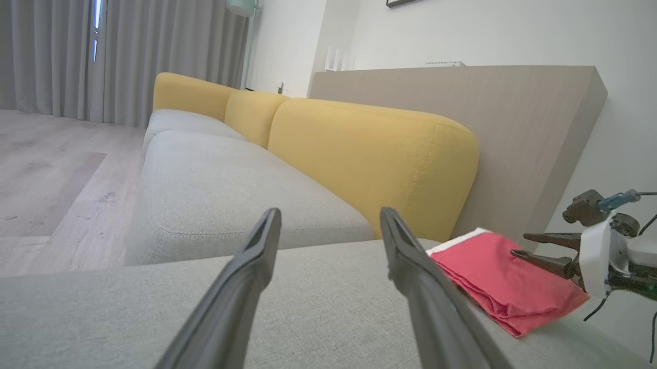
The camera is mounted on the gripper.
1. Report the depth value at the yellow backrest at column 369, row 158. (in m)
0.809
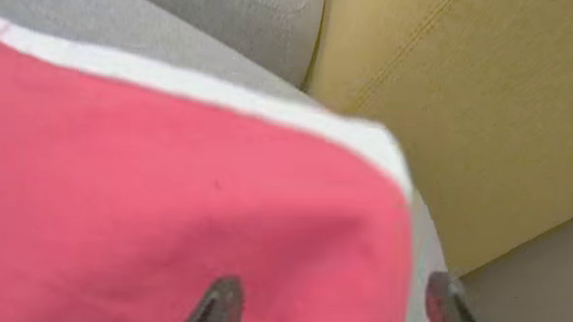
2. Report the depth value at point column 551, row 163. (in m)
0.419
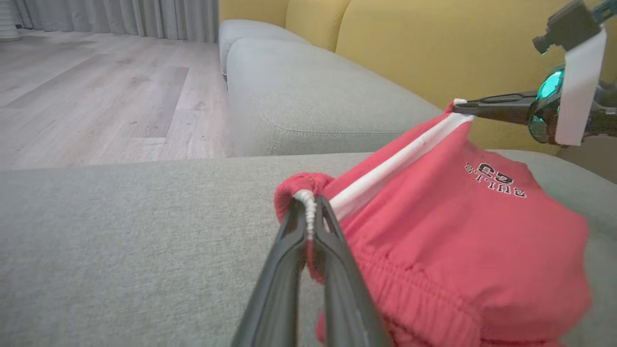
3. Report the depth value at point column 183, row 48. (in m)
2.289
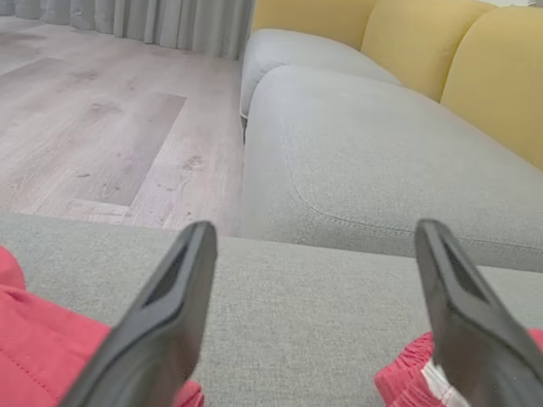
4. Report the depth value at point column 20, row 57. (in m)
2.366
